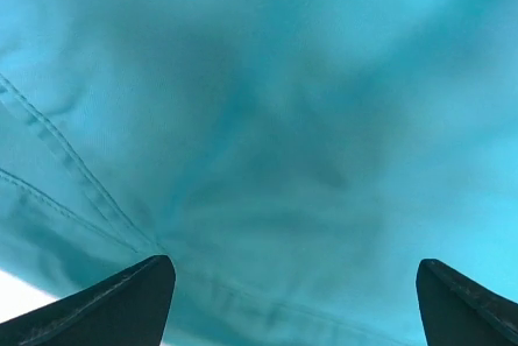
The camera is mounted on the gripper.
**Question:** How much farther forward along the gripper's axis is the trousers seen at (x=328, y=101) than the fingertips?
a) 1.2cm
b) 5.2cm
c) 2.5cm
**Answer:** b

**Question:** Which side of the fingers is the trousers seen at (x=328, y=101) on, and how far over?
**Answer:** Right: 1.1cm

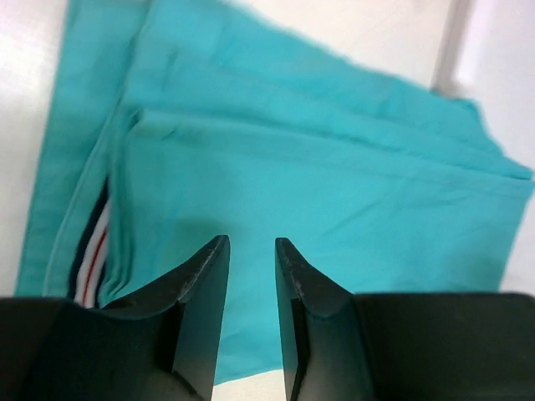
**Question:** How much farther forward along the gripper's axis is the trousers seen at (x=318, y=192) than the fingertips?
a) 17.2cm
b) 7.9cm
c) 37.4cm
d) 3.6cm
**Answer:** b

**Question:** Which side of the fingers is the trousers seen at (x=318, y=192) on, and how far over?
a) right: 4.5cm
b) left: 4.5cm
**Answer:** a

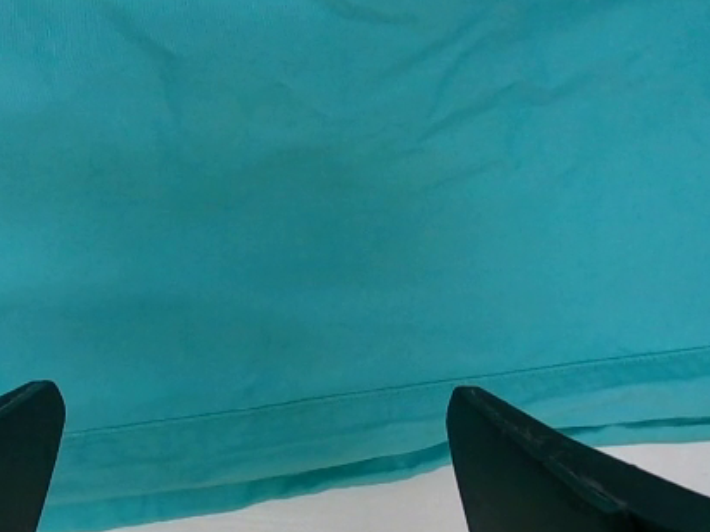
**Question:** How much farther forward along the gripper's axis is the cloth seen at (x=287, y=206) than the fingertips?
a) 16.2cm
b) 24.6cm
c) 10.7cm
**Answer:** c

**Question:** Which side of the fingers is the cloth seen at (x=287, y=206) on, and how far over?
**Answer:** Right: 0.8cm

